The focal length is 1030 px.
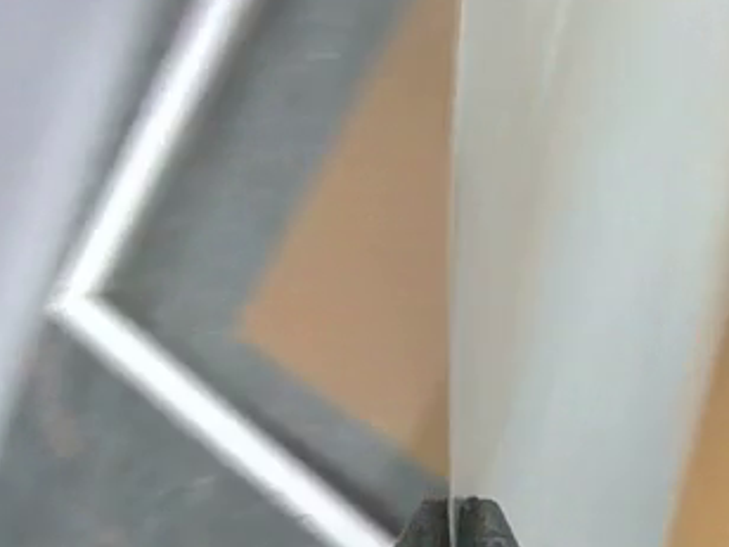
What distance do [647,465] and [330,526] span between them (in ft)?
0.61

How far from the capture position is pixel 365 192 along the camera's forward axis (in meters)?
0.57

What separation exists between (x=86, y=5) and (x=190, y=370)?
0.748ft

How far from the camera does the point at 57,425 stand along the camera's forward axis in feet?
2.15

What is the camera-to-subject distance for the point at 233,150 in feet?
2.01

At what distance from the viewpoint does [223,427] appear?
0.60 meters

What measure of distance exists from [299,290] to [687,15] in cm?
25.5

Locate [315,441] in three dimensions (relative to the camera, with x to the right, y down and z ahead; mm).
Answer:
(-26, 95, 572)

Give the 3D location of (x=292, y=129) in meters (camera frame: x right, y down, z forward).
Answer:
(-0.039, -0.080, 0.595)

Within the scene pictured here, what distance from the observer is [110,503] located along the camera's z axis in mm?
634

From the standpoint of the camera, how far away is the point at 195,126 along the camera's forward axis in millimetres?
626

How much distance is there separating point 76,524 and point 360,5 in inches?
14.00

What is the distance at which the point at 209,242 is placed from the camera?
2.017 ft

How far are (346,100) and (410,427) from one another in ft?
0.60

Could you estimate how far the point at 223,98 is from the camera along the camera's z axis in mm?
618

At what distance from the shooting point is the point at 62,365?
65.8cm

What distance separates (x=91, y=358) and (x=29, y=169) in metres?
0.12

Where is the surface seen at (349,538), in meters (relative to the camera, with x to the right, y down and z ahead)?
(-0.008, 0.146, 0.553)
